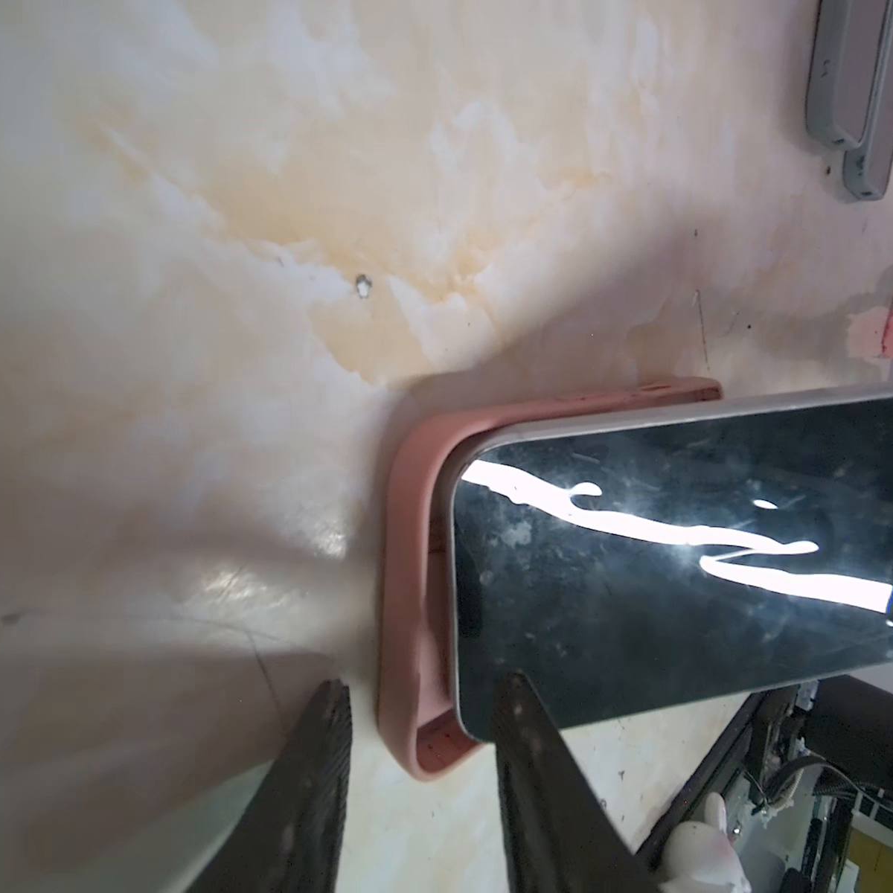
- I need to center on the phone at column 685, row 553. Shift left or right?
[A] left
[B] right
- B
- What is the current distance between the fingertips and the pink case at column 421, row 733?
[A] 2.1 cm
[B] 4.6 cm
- A
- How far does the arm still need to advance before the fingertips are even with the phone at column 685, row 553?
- 2.4 cm
